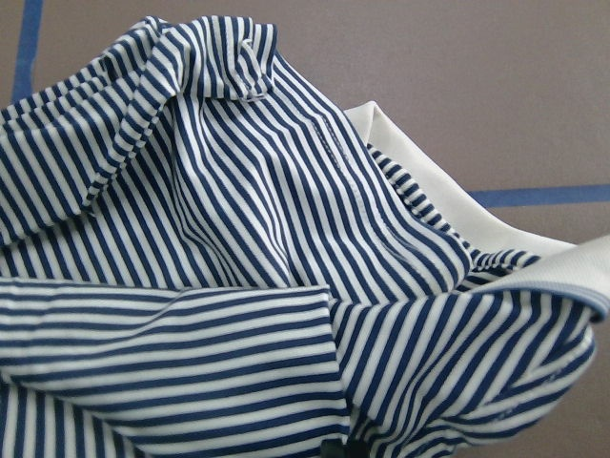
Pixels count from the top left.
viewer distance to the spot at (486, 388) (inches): 6
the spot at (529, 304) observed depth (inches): 6
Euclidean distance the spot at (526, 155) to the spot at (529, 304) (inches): 5
